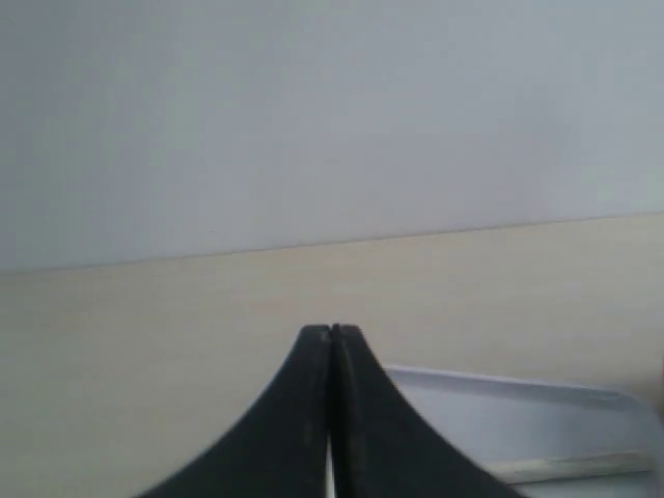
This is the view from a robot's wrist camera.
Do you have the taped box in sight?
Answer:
No
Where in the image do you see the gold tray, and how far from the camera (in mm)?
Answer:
Not in the image
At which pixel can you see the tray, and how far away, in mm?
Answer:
<498, 410>, 431mm
